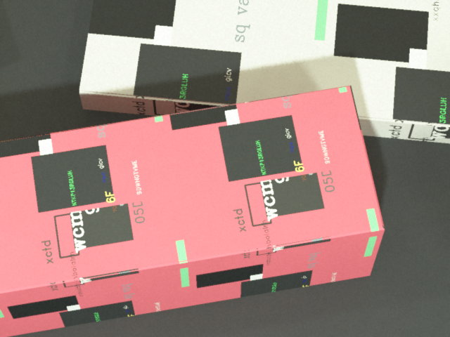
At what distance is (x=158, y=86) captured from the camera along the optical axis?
2.284ft

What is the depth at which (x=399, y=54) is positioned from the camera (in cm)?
70.3

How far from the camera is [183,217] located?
61.8 cm

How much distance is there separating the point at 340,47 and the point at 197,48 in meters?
0.074

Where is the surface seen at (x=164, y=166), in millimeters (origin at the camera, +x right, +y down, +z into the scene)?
(-28, -1, 627)

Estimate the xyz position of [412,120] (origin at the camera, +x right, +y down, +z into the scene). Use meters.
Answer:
(0.095, -0.024, 0.689)

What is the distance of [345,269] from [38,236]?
0.152m

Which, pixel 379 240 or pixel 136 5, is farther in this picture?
pixel 136 5

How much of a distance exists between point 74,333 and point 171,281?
0.221 feet

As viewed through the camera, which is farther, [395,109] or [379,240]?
[395,109]

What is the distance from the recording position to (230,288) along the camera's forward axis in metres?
0.659

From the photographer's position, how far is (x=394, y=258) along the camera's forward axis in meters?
0.684

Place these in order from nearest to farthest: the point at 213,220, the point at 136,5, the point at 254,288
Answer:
the point at 213,220 → the point at 254,288 → the point at 136,5

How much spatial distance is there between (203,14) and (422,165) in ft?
0.453

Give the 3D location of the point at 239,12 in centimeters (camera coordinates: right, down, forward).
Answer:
(0.8, -8.2, 71.2)

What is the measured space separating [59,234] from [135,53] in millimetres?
129

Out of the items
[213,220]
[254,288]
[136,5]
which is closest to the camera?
[213,220]

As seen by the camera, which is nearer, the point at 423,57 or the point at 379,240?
the point at 379,240

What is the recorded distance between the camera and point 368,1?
0.715 metres

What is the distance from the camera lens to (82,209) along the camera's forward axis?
61.9 centimetres

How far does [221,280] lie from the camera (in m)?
0.644

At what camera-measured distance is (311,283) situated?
67.5cm

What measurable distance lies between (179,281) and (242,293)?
0.046m
